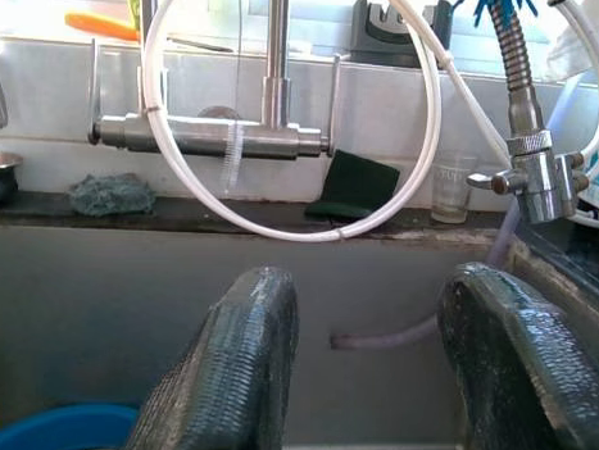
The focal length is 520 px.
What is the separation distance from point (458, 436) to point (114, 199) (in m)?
0.378

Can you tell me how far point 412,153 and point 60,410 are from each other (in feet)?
1.233

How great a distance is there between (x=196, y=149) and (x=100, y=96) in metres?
0.096

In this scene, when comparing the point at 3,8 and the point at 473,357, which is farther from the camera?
the point at 3,8

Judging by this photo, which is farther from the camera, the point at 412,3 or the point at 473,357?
the point at 412,3

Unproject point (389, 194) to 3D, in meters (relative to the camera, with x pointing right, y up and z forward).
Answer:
(0.079, 0.027, 0.450)

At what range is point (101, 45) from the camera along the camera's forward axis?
42.6 centimetres

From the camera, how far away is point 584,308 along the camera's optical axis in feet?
1.040

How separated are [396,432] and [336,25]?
392 millimetres

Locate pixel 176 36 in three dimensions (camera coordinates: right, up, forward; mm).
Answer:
(-102, 157, 445)

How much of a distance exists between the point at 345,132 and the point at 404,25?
0.368 feet

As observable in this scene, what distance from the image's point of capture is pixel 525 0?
26.8 cm

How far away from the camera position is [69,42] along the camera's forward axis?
16.82 inches

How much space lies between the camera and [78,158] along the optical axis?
44.3 cm

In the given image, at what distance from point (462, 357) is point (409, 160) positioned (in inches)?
15.17

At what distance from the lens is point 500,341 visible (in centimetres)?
7.1

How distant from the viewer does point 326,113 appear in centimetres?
43.9

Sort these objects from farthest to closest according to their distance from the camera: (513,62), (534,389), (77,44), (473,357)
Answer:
(77,44) → (513,62) → (473,357) → (534,389)

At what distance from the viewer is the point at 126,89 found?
42.8cm

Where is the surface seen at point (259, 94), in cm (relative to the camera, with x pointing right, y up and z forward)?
(-3.2, 10.7, 43.3)

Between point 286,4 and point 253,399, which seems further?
point 286,4

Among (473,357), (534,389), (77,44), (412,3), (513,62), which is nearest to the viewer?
(534,389)

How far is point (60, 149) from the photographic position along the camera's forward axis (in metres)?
0.443
